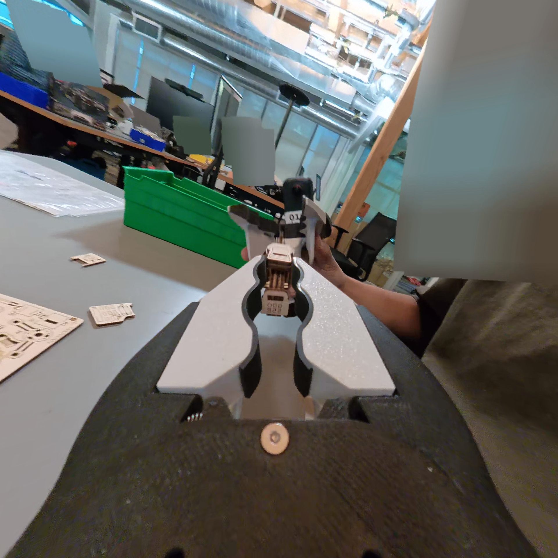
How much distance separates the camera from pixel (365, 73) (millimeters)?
3695mm
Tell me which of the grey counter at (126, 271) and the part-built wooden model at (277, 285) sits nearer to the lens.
the part-built wooden model
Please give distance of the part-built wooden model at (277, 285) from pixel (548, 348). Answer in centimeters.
20.1cm
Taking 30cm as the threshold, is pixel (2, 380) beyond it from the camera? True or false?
false
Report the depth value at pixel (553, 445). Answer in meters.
0.140m
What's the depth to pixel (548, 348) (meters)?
0.168m
